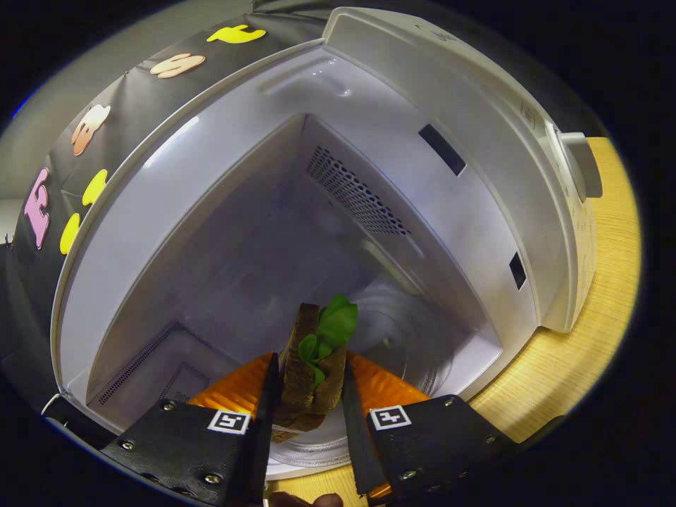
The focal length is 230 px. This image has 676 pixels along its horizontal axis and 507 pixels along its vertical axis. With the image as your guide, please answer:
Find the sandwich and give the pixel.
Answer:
(310, 370)

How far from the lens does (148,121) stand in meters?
0.347

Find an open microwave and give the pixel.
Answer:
(412, 176)

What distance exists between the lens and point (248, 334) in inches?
10.15

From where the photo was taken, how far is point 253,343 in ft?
0.855

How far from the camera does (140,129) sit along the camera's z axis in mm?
343

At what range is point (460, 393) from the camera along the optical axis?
11.6cm

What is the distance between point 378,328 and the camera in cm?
23.4

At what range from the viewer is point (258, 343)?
0.859 feet

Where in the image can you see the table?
(594, 339)
